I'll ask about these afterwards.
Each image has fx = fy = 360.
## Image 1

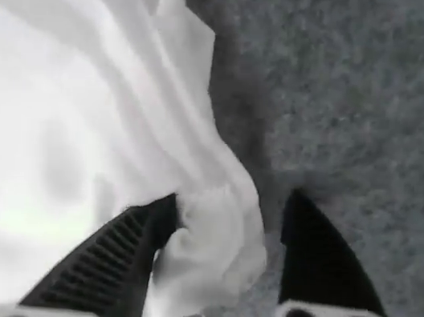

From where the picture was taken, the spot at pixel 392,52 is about 95 mm away.
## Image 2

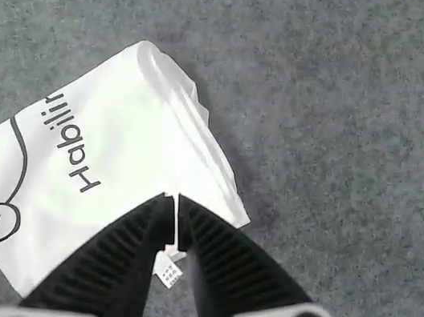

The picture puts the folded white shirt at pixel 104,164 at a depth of 244 mm.
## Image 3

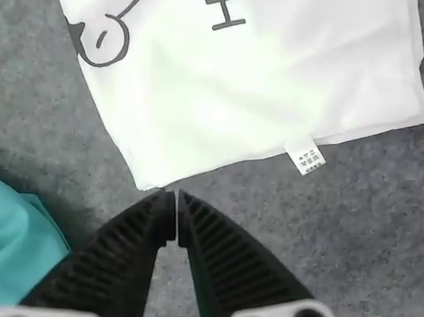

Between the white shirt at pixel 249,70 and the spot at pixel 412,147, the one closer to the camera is the white shirt at pixel 249,70.
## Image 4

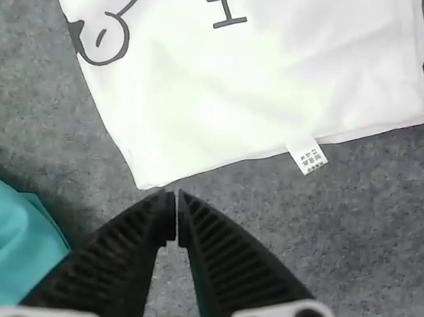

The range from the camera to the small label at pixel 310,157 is 185 mm.
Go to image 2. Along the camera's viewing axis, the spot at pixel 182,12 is 261 mm out.
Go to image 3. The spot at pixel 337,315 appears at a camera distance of 259 mm.
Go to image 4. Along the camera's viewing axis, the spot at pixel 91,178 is 224 mm out.
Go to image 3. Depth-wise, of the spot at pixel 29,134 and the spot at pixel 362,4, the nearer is the spot at pixel 362,4.
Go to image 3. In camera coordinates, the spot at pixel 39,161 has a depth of 222 mm.
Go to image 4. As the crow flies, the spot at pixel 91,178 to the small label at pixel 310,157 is 131 mm.
